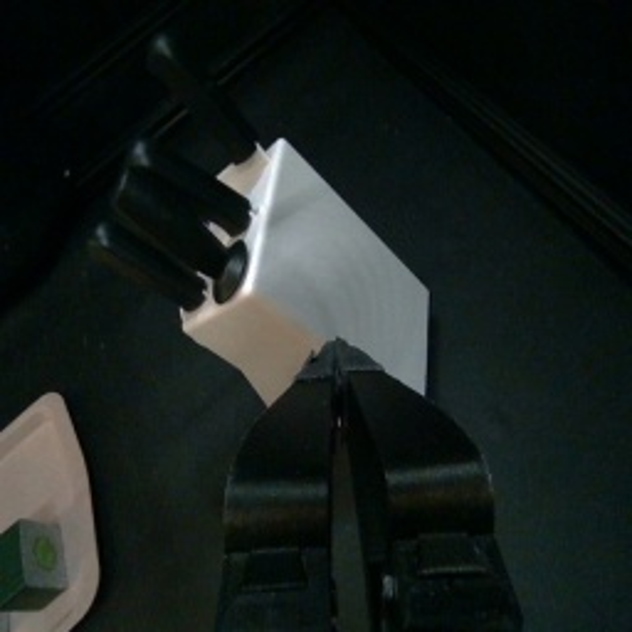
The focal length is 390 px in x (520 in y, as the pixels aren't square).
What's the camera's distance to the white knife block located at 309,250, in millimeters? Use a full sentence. In camera coordinates, the white knife block located at 309,250 has a depth of 181 mm.
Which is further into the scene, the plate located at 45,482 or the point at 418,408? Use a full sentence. Seen from the camera, of the plate located at 45,482 and the point at 418,408 the further one is the plate located at 45,482.
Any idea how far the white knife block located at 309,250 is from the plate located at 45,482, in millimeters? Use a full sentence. The 3D distance between the white knife block located at 309,250 and the plate located at 45,482 comes to 279 mm.
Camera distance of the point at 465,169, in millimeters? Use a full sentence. In this image, the depth of the point at 465,169 is roughly 317 mm.
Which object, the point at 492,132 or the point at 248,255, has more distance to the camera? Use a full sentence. Between the point at 492,132 and the point at 248,255, the greater distance from the camera belongs to the point at 492,132.
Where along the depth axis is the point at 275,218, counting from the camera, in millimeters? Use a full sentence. The depth at the point at 275,218 is 169 mm.
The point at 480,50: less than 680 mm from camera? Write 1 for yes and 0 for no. 1
